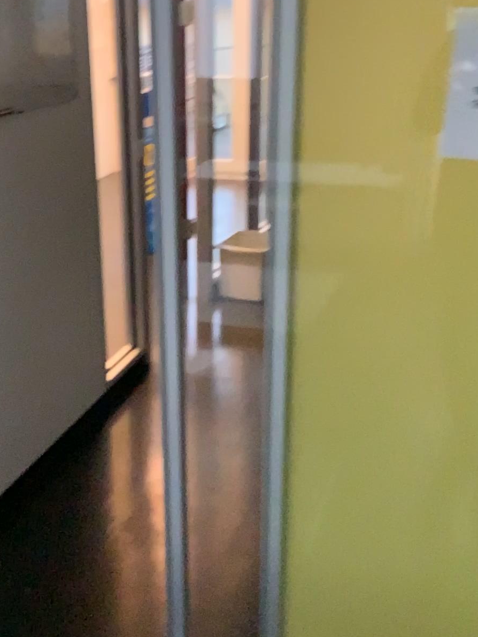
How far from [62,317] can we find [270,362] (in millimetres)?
1718

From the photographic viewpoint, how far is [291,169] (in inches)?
58.5

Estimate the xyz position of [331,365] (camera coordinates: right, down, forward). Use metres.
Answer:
(0.17, 0.09, 1.59)

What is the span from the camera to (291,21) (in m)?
1.40

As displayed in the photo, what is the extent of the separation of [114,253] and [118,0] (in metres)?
1.01

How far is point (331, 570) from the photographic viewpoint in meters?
1.73

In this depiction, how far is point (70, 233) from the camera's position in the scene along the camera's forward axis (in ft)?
10.4

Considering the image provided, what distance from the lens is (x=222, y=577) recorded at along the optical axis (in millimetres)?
2539

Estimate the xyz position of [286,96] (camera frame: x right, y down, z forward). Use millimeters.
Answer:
(81, -373, 1445)

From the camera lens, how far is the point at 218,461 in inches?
124

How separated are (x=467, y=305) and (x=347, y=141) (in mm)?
348

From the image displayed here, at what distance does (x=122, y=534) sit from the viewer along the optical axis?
8.99ft

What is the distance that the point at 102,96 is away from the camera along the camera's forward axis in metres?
3.31

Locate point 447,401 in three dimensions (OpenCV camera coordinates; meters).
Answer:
(0.37, 0.15, 1.55)

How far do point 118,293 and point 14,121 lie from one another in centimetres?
114

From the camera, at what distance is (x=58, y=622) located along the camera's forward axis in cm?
234

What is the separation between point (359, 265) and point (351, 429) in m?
0.32
